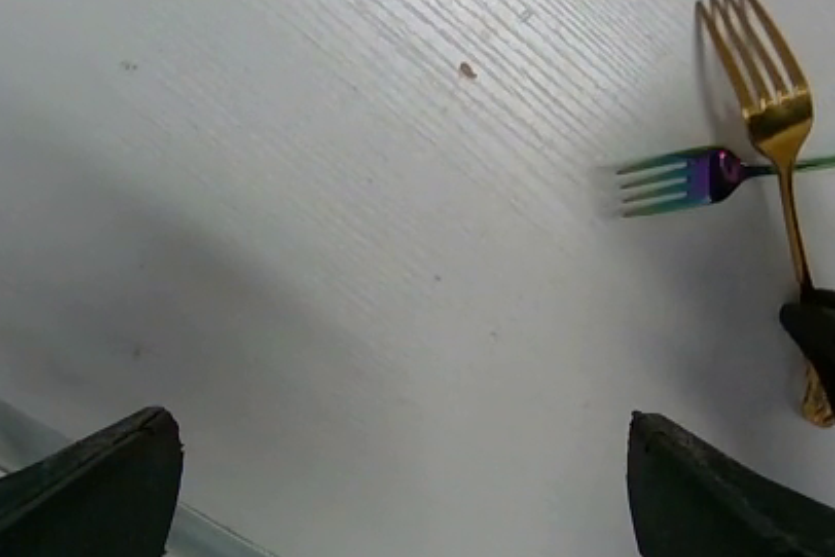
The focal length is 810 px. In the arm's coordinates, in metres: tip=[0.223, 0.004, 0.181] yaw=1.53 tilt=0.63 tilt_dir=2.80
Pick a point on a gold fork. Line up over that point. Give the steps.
Gold fork: at (780, 109)
Going straight down, the gripper lands at: (324, 259)
Offset right in the image ≈ 0.181 m
Offset up in the image ≈ 0.056 m
Image right, in the arm's axes = (cos(yaw), sin(yaw)) = (cos(1.53), sin(1.53)) = (0.041, 0.999)
Image up, in the arm's axes = (-sin(yaw), cos(yaw)) = (-0.999, 0.041)
Move = offset right × image right + offset up × image up = 0.181 × (0.041, 0.999) + 0.056 × (-0.999, 0.041) = (-0.049, 0.183) m
New position = tip + move = (0.223, 0.004) + (-0.049, 0.183) = (0.174, 0.187) m
Length of the move = √((-0.049)² + 0.183²) = 0.189 m
Lined up already (within 0.02 m)? 0.189 ≥ 0.02, so no
